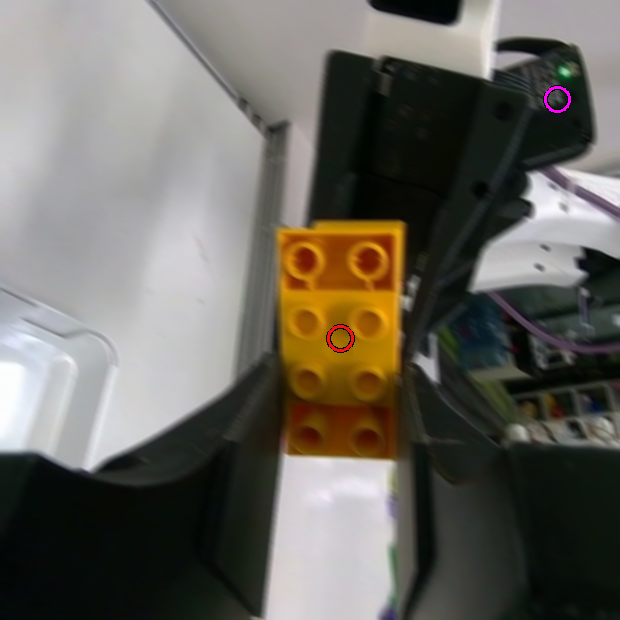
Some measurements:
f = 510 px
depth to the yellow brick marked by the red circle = 133 mm.
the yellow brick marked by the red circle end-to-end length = 62 mm.
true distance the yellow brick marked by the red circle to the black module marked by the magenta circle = 217 mm.
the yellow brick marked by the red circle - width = 31 mm.
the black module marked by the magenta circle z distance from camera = 272 mm.
